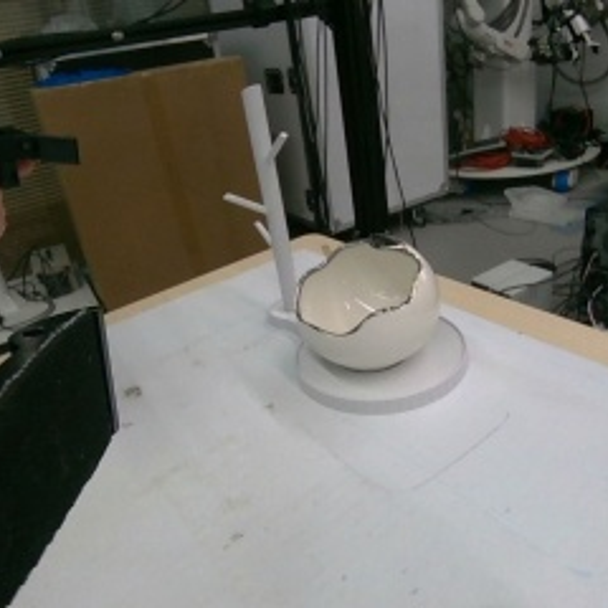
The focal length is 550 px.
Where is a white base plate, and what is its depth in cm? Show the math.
Pixel: (393, 388)
Endpoints: (303, 387), (467, 357)
Span in the image = √((467 - 303)² + (387 - 357)²) = 167 px
Actual span ≈ 15.4 cm
Distance from the camera = focal length · actual span / span in the image = 550 · 15.4 / 167 = 50.7 cm
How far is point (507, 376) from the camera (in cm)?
49.7
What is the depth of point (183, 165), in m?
2.051
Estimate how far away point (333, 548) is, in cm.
36.3
